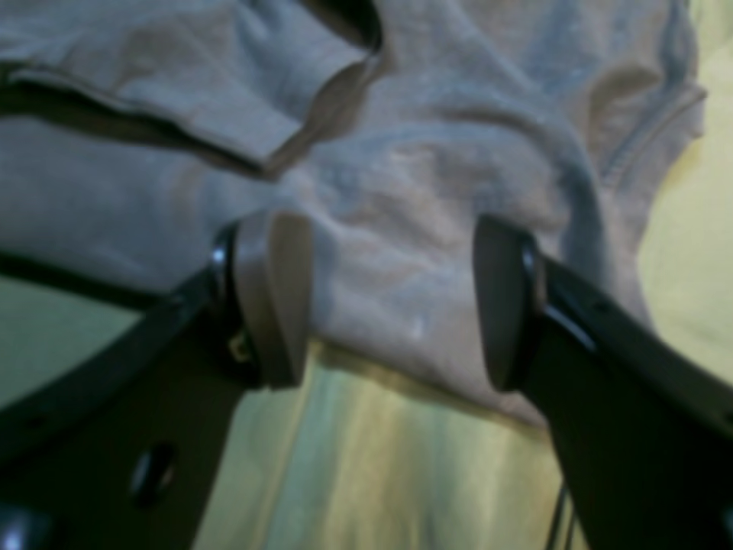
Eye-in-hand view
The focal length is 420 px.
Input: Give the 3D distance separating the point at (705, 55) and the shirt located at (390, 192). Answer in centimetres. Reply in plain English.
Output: The Euclidean distance from the point at (705, 55) to the shirt located at (390, 192) measures 22.1 centimeters.
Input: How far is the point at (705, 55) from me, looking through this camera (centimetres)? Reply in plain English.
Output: The point at (705, 55) lies at roughly 23.7 centimeters from the camera.
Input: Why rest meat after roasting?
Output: Resting lets the juices settle back through the meat, so less runs out when it's cut.
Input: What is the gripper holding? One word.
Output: Nothing
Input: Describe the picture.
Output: Two dark gripper fingers are open above a rumpled grey-blue piece of fabric lying on a pale yellow-green surface.
